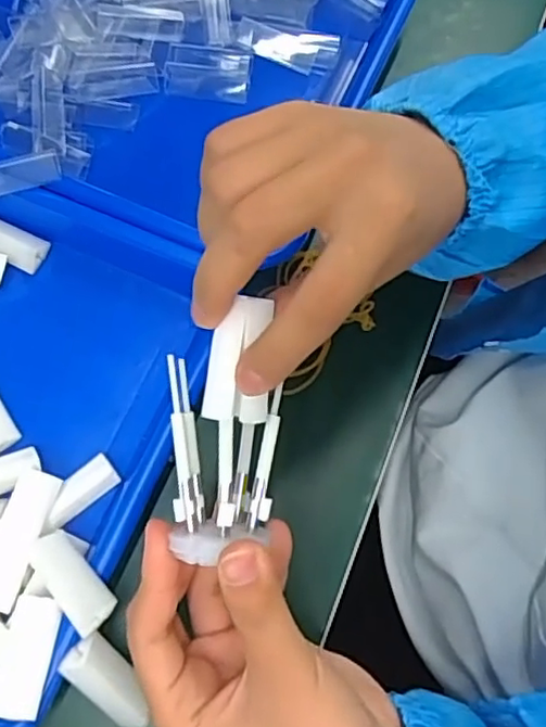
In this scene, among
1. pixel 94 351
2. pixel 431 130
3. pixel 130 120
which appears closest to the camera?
pixel 431 130

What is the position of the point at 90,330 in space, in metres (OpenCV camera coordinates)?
(-0.104, -0.020, 0.371)

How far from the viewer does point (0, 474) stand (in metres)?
0.320

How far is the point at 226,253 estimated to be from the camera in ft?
0.673

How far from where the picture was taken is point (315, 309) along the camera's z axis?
20.9cm

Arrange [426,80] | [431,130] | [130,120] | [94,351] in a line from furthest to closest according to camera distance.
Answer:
[130,120]
[94,351]
[426,80]
[431,130]

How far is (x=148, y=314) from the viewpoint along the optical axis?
0.369m

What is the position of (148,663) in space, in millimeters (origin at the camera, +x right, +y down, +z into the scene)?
(-47, 110, 257)

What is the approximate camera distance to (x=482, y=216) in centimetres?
26.3

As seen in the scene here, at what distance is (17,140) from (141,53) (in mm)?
97

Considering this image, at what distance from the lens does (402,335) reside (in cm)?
37.4

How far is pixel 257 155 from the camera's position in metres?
0.217

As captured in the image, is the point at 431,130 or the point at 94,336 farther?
the point at 94,336

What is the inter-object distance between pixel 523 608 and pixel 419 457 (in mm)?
96

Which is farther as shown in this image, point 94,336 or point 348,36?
point 348,36

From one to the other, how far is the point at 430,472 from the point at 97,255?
0.778 ft

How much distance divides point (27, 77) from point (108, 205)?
0.112 m

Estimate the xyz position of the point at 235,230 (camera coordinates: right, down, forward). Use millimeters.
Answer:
(-12, -42, 201)

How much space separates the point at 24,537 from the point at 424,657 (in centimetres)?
25.1

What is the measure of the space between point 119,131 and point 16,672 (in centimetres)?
30.8

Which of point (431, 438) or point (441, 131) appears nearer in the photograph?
point (441, 131)

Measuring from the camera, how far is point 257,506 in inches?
10.05

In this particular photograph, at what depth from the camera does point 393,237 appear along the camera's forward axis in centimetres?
21.2
